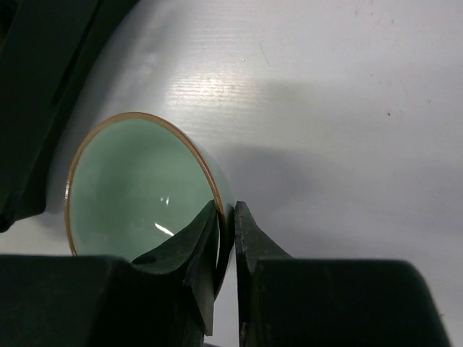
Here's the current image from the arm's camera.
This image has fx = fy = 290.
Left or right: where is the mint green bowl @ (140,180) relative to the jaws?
Going by the photo, left.
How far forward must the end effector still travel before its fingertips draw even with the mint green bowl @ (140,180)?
1.4 in in the pointing direction.
